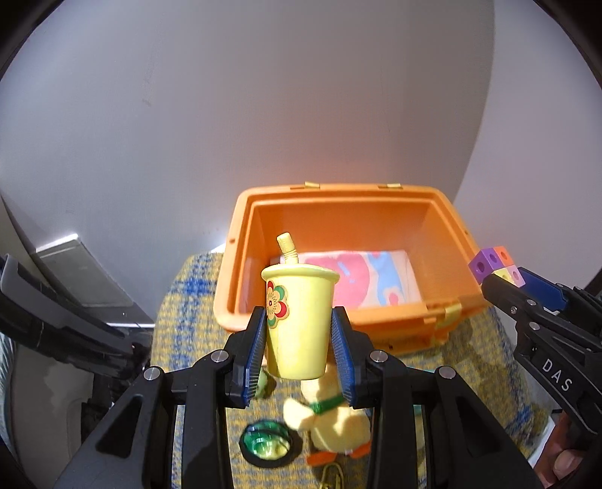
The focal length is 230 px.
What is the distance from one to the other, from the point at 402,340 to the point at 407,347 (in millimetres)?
12

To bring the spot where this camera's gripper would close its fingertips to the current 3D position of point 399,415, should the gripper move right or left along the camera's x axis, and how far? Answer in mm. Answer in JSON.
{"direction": "right", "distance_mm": 27}

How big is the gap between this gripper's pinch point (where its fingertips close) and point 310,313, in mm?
35

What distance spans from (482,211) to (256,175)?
42.7cm

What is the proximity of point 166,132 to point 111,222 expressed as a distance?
0.767 feet

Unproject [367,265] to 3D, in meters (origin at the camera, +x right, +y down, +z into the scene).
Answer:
(0.101, 0.018, 0.343)

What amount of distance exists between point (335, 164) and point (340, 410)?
13.42 inches

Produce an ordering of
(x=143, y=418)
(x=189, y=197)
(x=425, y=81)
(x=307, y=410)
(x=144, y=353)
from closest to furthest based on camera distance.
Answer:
(x=143, y=418) < (x=307, y=410) < (x=425, y=81) < (x=189, y=197) < (x=144, y=353)

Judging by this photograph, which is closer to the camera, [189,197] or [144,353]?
[189,197]

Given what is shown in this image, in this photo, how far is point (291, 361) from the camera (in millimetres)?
94

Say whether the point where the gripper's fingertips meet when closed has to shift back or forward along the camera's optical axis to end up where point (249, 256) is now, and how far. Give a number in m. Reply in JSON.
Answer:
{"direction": "forward", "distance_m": 0.110}

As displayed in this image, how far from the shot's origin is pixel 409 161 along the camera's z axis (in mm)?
355

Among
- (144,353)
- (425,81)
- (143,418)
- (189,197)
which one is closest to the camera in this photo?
(143,418)

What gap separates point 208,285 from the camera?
344 millimetres

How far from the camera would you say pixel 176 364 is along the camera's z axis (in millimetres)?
254

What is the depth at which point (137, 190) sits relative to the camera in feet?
1.049

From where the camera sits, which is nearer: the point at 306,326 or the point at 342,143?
the point at 306,326

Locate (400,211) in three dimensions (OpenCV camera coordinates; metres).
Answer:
(0.143, -0.061, 0.306)

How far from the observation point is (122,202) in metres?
0.328

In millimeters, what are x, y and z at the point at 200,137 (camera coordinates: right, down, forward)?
(-146, -170, 285)

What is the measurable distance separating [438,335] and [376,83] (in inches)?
13.89

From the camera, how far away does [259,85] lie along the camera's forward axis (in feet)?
0.806

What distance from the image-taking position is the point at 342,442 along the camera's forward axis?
0.533 feet

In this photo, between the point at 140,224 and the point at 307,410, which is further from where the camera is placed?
the point at 140,224

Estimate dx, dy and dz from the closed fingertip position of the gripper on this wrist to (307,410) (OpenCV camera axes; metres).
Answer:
(0.007, 0.123, 0.064)

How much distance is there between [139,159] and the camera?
28.1 cm

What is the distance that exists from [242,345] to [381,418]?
5.6 cm
